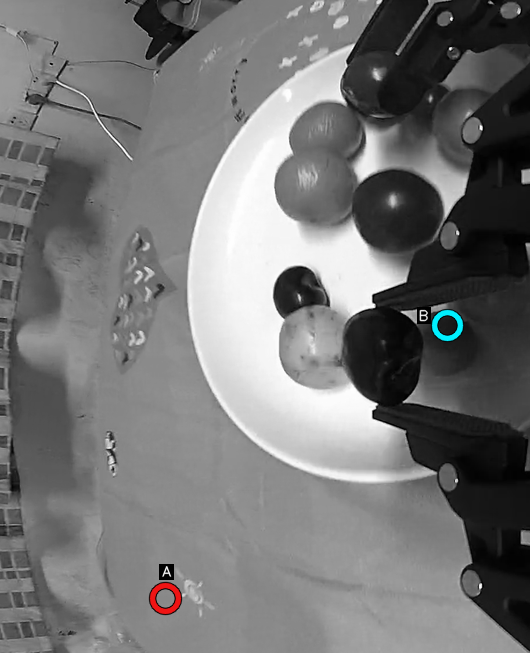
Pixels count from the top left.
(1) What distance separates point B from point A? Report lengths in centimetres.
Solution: roughly 36 cm
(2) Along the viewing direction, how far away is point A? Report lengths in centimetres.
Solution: The camera is 28 cm from point A.
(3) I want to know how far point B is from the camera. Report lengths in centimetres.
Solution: That's 13 cm.
